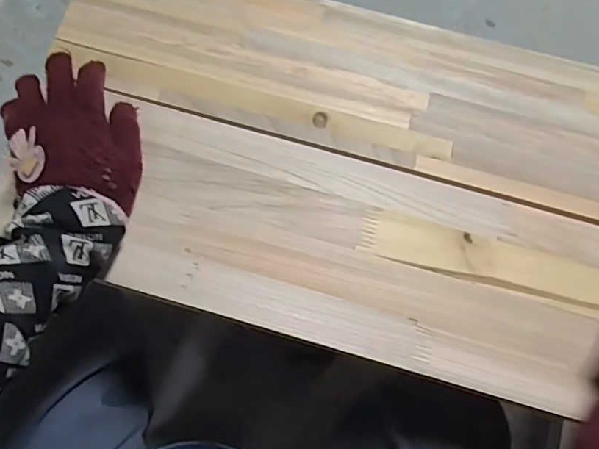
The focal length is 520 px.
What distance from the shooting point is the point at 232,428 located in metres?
0.81

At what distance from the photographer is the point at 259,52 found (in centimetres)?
46.5

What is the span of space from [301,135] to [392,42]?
0.13 m

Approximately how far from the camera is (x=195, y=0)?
18.62 inches

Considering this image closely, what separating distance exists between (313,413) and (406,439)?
1.142ft

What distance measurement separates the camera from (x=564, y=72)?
50.4cm

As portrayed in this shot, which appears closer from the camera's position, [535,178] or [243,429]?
[535,178]

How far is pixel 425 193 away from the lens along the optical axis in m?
0.45

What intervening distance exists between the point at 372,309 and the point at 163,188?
0.644 ft

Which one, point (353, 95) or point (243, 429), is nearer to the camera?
point (353, 95)

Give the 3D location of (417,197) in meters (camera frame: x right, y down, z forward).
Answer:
(0.098, -0.024, 0.450)

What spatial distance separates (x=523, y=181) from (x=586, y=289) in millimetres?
98

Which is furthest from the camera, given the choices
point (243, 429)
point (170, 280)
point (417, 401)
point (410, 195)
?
point (243, 429)

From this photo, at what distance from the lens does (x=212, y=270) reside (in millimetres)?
410

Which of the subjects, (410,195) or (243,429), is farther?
(243,429)

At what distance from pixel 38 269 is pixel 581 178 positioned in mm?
440

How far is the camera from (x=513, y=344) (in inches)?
16.39

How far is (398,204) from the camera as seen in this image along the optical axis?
1.458ft

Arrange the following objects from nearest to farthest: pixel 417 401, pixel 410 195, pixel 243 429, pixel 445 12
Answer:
pixel 410 195
pixel 417 401
pixel 243 429
pixel 445 12

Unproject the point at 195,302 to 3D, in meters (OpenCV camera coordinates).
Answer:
(-0.083, 0.061, 0.403)

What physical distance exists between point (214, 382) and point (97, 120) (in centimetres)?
54.0

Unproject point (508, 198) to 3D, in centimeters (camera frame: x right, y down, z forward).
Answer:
(17.6, -2.3, 46.6)

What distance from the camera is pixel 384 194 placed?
44.5 centimetres
